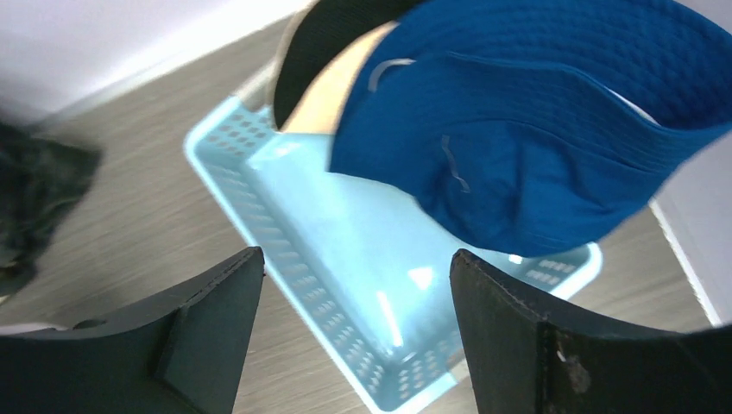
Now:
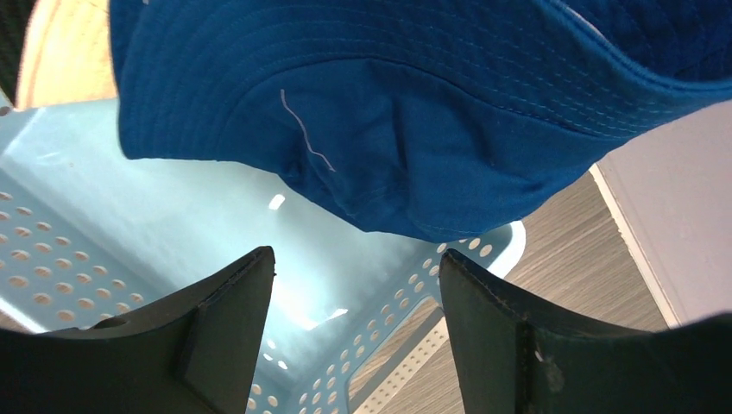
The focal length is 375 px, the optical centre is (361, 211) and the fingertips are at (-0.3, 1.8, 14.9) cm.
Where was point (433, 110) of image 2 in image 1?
[543, 152]
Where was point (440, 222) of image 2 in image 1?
[537, 231]
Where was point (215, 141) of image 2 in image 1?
[389, 165]
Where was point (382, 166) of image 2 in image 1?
[502, 188]
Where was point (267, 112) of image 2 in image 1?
[431, 148]
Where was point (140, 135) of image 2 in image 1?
[341, 157]
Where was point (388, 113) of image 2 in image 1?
[513, 153]
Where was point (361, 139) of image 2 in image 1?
[491, 169]
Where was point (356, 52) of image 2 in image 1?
[500, 116]
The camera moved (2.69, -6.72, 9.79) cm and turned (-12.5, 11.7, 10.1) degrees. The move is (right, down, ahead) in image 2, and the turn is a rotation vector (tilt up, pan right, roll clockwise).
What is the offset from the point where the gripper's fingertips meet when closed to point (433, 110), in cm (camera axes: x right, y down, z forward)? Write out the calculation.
In image 1: (543, 152)
Lens distortion: small
With the camera's turn undone = (543, 152) rotated by (12.5, -11.7, -10.1) degrees = (445, 47)
Disparity in y = 47 - 110 = -63 px
Pixels from centre = 47 - 211 = -164 px
Depth = (focal length * move down - pixels from centre * move ahead) / disparity = (375 * (-6.72) - (-164) * 9.79) / (-63) = (-2520 - (-1605.56)) / (-63) = -914.44 / (-63) = 14.5 cm
Right of the camera = (x - centre x) * depth / focal length = (433 - 361) * 14.5 / 375 = 2.8 cm
Down from the camera = (y - centre y) * depth / focal length = (110 - 211) * 14.5 / 375 = -3.9 cm
From the fingertips = (right, down, depth) - fingertips = (2.8, -3.9, 14.5) - (-0.3, 1.8, 14.9) = (3.1, -5.7, -0.4) cm
Between the fingers? no
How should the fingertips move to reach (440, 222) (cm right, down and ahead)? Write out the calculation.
In image 1: (537, 231)
Lens distortion: small
With the camera's turn undone = (537, 231) rotated by (12.5, -11.7, -10.1) degrees = (447, 127)
Disparity in y = 127 - 222 = -95 px
Pixels from centre = 127 - 211 = -84 px
Depth = (focal length * move down - pixels from centre * move ahead) / disparity = (375 * (-6.72) - (-84) * 9.79) / (-95) = (-2520 - (-822.36)) / (-95) = -1697.64 / (-95) = 17.9 cm
Right of the camera = (x - centre x) * depth / focal length = (440 - 361) * 17.9 / 375 = 3.8 cm
Down from the camera = (y - centre y) * depth / focal length = (222 - 211) * 17.9 / 375 = 0.5 cm
From the fingertips = (right, down, depth) - fingertips = (3.8, 0.5, 17.9) - (-0.3, 1.8, 14.9) = (4.1, -1.3, 3.0) cm
Between the fingers? no
